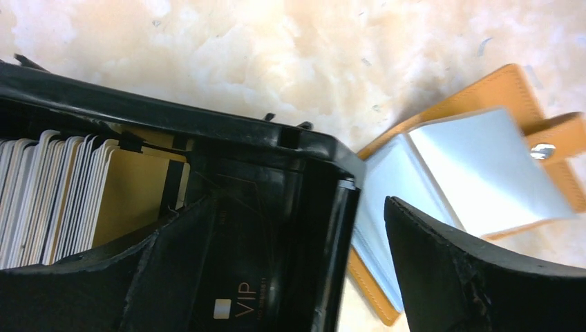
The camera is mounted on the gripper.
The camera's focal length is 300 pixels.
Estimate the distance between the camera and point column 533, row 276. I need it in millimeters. 55 mm
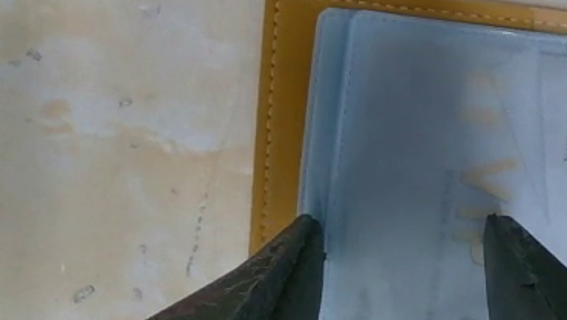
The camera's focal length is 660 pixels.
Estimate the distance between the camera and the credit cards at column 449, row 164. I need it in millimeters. 142 mm
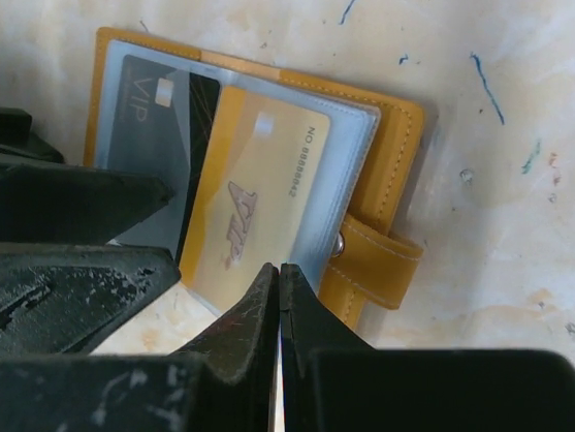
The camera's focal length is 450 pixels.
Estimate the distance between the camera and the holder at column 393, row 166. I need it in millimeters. 150 mm
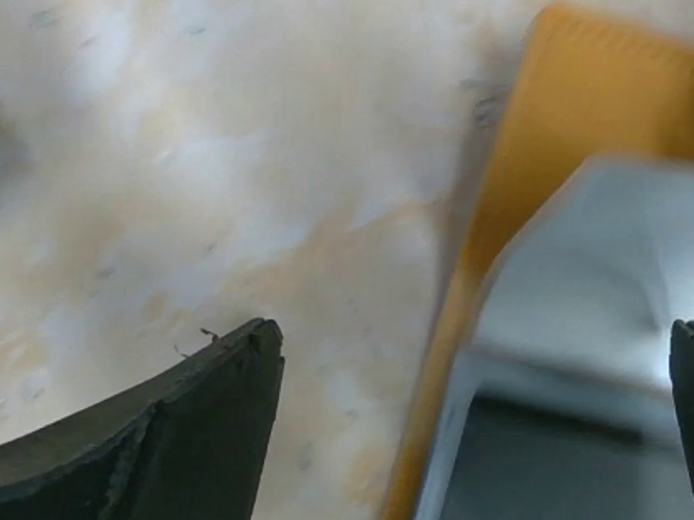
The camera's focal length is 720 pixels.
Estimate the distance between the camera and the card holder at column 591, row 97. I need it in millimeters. 133 mm
